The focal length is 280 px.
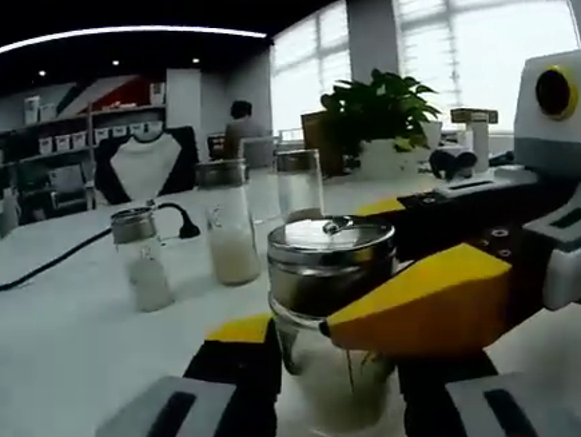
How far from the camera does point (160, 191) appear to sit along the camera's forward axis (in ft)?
3.276

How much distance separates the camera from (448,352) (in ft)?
0.201

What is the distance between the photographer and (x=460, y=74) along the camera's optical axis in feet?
5.968

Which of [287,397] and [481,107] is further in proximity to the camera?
[481,107]

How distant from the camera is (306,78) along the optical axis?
11.267ft

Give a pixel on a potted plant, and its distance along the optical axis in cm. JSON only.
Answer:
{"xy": [381, 118], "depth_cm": 80.6}

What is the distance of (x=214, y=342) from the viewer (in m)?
0.093

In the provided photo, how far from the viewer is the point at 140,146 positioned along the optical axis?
1.016 metres

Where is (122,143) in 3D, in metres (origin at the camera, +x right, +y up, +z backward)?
(-0.718, 0.283, -0.993)

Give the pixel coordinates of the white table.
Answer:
[52,341]

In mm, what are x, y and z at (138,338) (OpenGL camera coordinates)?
(-128, -99, -190)

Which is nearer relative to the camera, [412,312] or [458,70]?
[412,312]

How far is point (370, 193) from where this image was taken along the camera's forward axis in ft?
2.139

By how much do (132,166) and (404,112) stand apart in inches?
40.23

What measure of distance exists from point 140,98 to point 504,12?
5.399 m

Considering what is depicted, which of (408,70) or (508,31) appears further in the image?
(408,70)

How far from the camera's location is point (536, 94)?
0.283 feet

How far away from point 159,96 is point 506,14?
16.517 ft

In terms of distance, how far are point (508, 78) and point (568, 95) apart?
7.638 ft
